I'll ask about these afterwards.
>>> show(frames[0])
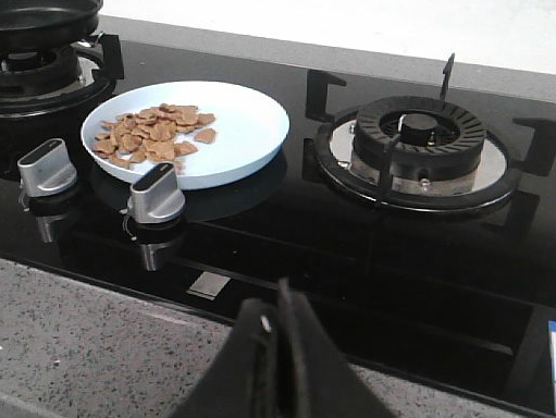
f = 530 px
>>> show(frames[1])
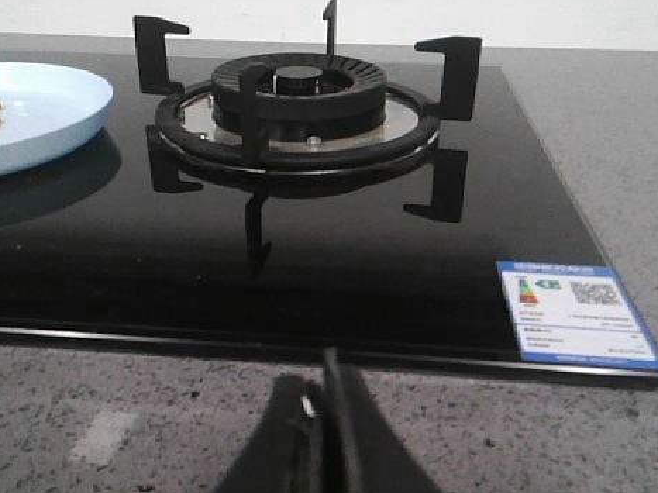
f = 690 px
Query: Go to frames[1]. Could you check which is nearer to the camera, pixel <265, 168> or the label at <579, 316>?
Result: the label at <579, 316>
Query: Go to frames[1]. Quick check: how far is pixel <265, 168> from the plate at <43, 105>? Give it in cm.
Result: 18.3 centimetres
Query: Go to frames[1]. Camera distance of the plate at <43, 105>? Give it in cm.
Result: 45.1 centimetres
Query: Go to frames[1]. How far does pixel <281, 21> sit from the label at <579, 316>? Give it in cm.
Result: 51.9 centimetres
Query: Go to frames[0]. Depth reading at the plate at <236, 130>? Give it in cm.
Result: 50.4 centimetres
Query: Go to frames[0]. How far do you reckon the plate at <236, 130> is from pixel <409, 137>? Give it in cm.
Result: 15.9 centimetres
